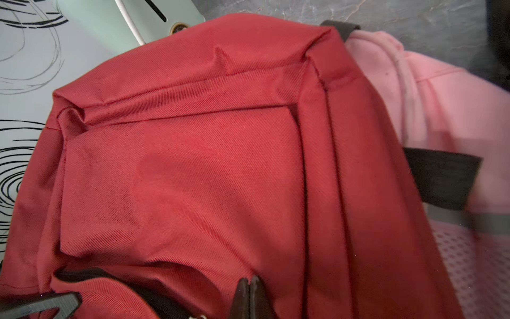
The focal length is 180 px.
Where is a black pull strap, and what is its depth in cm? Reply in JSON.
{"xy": [443, 172], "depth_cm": 8.1}
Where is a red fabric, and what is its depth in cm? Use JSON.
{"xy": [216, 165], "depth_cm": 11.2}
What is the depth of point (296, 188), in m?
0.095
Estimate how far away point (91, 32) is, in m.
0.249
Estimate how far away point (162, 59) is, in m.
0.126
